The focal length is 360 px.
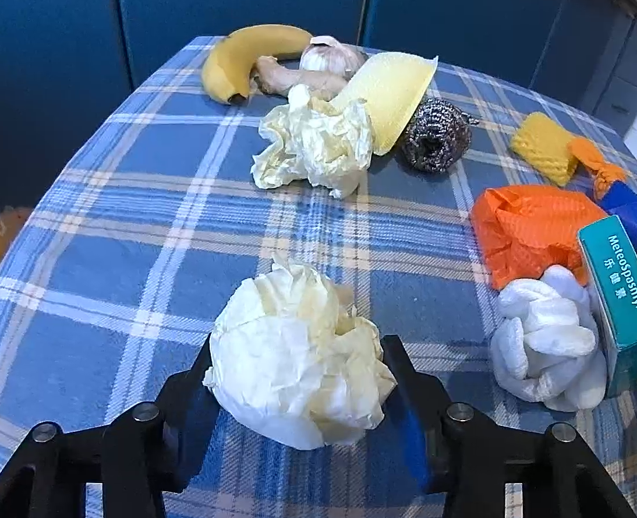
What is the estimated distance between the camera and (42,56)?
35.4cm

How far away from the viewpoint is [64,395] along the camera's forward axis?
0.110 meters

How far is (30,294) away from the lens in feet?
0.435

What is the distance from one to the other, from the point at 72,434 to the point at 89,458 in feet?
0.034

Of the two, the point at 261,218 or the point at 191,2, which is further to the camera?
the point at 191,2

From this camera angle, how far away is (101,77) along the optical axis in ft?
1.401

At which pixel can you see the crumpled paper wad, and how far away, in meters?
[298,358], 0.081 meters

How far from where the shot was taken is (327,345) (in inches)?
3.34

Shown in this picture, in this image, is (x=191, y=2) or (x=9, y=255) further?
(x=191, y=2)

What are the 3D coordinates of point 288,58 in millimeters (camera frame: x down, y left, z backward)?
(-184, 27, -293)

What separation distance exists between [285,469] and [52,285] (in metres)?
0.134

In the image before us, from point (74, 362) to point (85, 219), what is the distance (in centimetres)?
8.2

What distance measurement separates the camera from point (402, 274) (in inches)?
6.49

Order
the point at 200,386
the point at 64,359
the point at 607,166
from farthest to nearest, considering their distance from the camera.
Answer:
the point at 607,166 > the point at 64,359 > the point at 200,386

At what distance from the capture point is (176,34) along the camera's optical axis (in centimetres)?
42.6

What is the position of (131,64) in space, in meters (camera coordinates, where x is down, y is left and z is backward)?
(-0.296, 0.284, -0.436)

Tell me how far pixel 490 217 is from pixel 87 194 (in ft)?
0.725

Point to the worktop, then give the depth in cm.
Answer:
(129, 224), 16.6 cm

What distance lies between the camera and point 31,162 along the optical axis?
481mm
